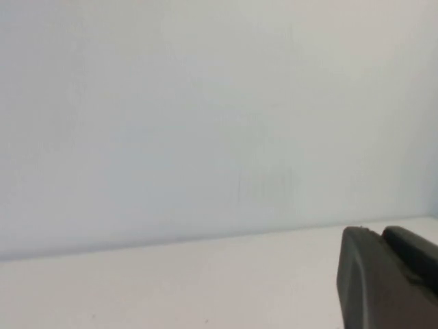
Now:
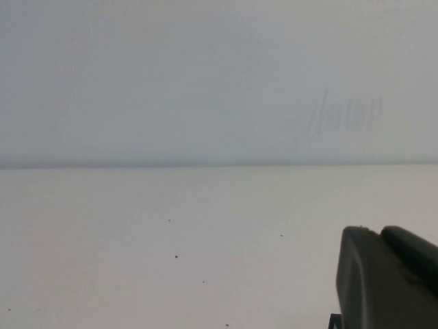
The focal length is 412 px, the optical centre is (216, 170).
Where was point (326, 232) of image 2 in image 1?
[254, 317]
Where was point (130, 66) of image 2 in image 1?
[57, 161]
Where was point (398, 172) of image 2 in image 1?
[318, 241]
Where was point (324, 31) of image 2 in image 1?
[241, 121]
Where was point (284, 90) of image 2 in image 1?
[209, 173]
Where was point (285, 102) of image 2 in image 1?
[211, 184]
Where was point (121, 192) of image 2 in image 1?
[51, 289]
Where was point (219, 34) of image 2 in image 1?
[144, 128]
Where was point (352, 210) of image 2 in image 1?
[277, 288]
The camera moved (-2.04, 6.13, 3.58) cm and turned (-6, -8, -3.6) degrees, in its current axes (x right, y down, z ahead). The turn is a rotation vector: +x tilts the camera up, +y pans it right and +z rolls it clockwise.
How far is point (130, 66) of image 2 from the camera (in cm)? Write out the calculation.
Same point in image 1: (57, 161)
Lens distortion: small
Corrected for the turn = (57, 161) rotated by (6, 8, 3.6) degrees = (121, 111)
Disparity in y = 111 − 66 = 45 px
Pixels from centre = 111 − 170 = -59 px
Depth = (focal length × move down − pixels from centre × move ahead) / disparity = (412 × 6.13 − (-59) × 3.58) / 45 = (2525.56 − (-211.22)) / 45 = 2736.78 / 45 = 60.8 cm
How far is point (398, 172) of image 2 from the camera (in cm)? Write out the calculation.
Same point in image 1: (318, 241)
Lens distortion: small
Corrected for the turn = (318, 241) rotated by (6, 8, 3.6) degrees = (376, 208)
Disparity in y = 208 − 172 = 36 px
Pixels from centre = 208 − 170 = 38 px
Depth = (focal length × move down − pixels from centre × move ahead) / disparity = (412 × 6.13 − 38 × 3.58) / 36 = (2525.56 − 136.04) / 36 = 2389.52 / 36 = 66.4 cm
